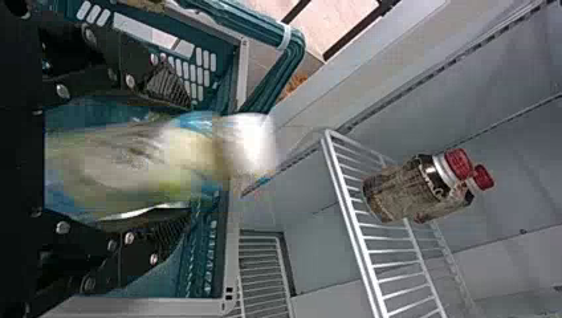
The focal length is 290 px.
| range to the surface at (x=468, y=29) | 31 centimeters. |
| the surface at (x=318, y=215) depth estimate | 80 centimeters. |
| depth of the surface at (x=296, y=277) | 82 centimeters. |
